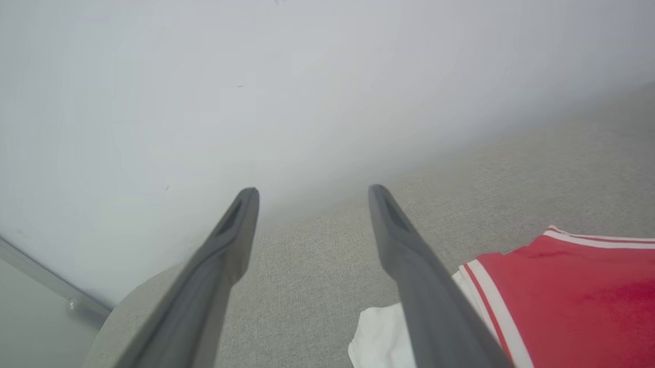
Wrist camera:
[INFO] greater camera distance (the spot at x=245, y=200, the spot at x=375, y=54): the spot at x=375, y=54
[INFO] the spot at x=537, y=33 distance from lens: 43cm
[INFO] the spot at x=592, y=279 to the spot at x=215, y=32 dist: 52cm
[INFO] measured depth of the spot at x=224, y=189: 55cm
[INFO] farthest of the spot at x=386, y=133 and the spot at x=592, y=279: the spot at x=386, y=133
